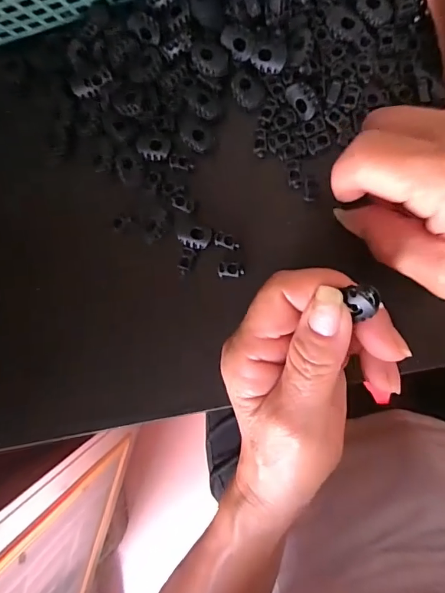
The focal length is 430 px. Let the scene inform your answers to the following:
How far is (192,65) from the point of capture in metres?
0.24

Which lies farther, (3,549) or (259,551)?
(3,549)

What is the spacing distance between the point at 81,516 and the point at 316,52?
0.81 metres

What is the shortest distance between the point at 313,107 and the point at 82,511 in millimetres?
783

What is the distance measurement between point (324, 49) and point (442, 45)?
2.44 inches

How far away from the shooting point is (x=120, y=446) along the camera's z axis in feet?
2.86

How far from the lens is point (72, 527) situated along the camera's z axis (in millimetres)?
760

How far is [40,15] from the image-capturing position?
0.24 metres

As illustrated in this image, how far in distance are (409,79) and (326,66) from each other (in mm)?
46

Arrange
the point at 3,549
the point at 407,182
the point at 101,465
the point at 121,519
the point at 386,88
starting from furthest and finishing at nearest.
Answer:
the point at 121,519 → the point at 101,465 → the point at 3,549 → the point at 386,88 → the point at 407,182

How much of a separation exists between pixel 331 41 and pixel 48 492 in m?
0.61

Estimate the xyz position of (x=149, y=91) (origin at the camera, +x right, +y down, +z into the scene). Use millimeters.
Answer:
(-43, -123, 250)

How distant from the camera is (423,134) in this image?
0.16 meters

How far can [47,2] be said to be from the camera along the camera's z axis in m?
0.23

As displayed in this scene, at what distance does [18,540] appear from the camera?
55.9 centimetres

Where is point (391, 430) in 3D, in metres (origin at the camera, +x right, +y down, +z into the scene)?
(0.143, 0.111, 0.368)

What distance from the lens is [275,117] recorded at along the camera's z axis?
24.5cm

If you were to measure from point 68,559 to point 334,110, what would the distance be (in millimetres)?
867

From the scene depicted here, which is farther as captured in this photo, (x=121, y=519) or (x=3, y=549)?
(x=121, y=519)

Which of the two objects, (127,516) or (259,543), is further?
(127,516)

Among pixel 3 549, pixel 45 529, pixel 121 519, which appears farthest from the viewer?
pixel 121 519

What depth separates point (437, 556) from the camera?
0.30 meters

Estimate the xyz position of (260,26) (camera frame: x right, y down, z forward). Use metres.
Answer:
(0.022, -0.152, 0.234)
